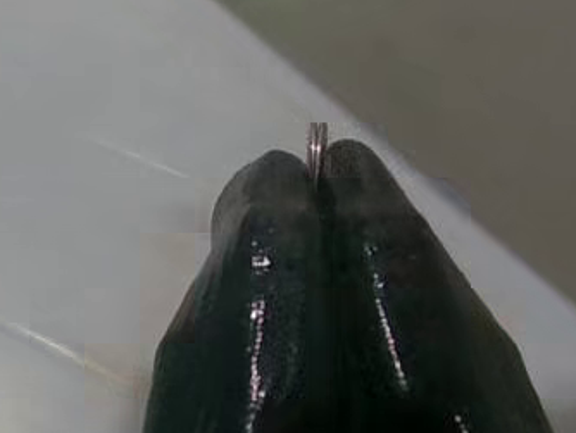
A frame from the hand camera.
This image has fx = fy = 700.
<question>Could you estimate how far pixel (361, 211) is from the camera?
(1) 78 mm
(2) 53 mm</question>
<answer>1</answer>
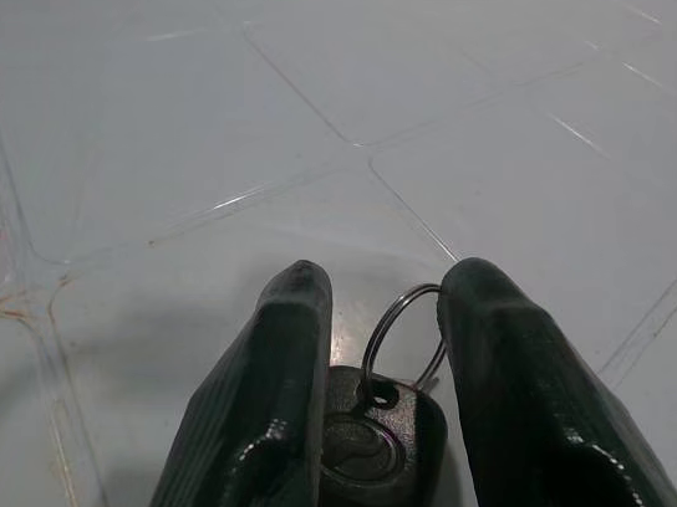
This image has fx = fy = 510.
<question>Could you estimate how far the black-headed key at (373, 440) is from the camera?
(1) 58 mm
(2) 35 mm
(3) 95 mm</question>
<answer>3</answer>
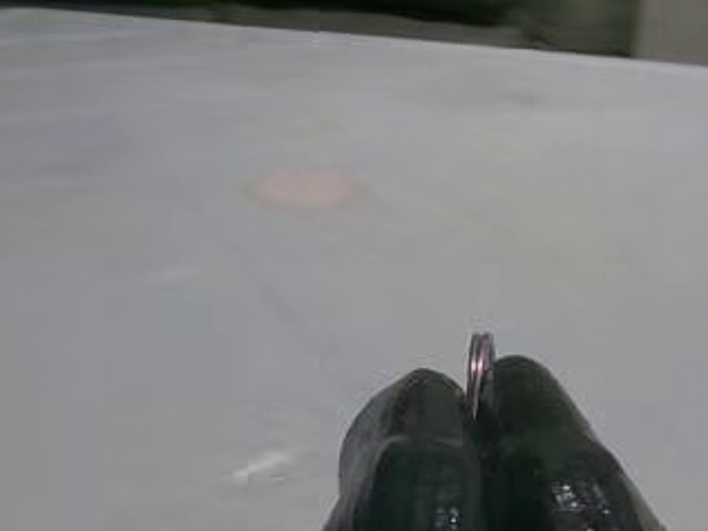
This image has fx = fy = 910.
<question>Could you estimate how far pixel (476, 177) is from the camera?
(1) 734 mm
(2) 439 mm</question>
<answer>2</answer>
